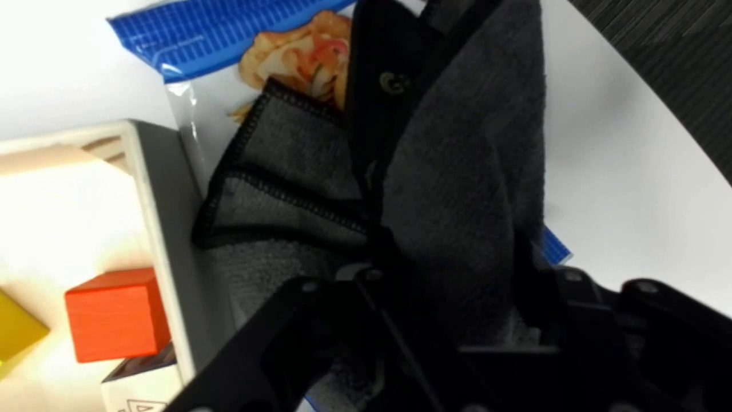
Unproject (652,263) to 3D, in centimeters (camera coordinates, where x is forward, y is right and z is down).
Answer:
(22.9, 15.5, 3.0)

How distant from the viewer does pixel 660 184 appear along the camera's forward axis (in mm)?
225

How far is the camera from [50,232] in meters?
0.19

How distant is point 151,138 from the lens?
14.4 cm

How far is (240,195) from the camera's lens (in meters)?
0.17

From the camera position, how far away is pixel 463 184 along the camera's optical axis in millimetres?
142

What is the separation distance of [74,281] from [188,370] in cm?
9.2

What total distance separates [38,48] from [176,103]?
0.06 metres

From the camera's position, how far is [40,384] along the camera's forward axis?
19.2 cm

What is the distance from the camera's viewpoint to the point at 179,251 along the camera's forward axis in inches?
5.77

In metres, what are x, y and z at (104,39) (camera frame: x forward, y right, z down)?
(0.182, -0.115, -0.073)

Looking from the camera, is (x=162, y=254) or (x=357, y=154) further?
(x=357, y=154)

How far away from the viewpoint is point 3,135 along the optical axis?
0.595ft

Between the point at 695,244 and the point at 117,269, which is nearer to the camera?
the point at 117,269

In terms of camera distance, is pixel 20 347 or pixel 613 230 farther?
pixel 613 230

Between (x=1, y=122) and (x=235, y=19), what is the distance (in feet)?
0.36

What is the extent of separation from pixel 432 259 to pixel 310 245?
0.186 ft

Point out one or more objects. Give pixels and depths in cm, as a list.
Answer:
- black cloth [464, 172]: 14.3 cm
- snack bag [234, 43]: 18.6 cm
- wooden box [177, 217]: 15.4 cm
